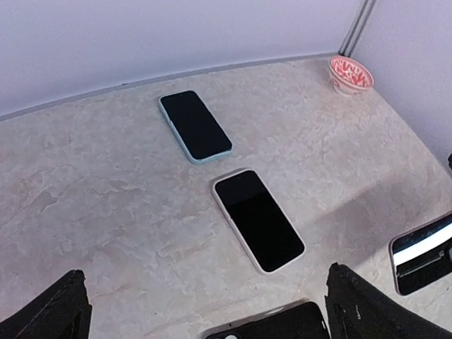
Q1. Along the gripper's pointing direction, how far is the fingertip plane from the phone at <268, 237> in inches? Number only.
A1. 8

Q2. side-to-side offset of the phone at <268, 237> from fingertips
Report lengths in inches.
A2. 3 to the right

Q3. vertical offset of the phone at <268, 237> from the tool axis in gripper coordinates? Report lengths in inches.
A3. 7 down

